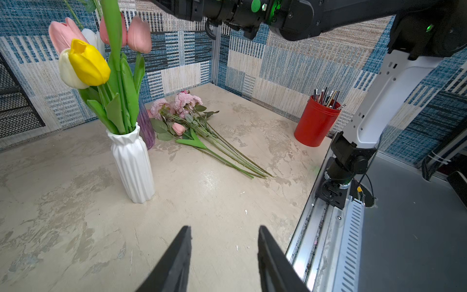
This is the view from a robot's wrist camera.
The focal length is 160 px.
**In the camera image, does the white ribbed vase fail to be on the gripper's right?
1: yes
2: no**
1

**If every pixel's x were replaced by width minus x, which side would the white ribbed vase land on, right or left?
1: right
2: left**
1

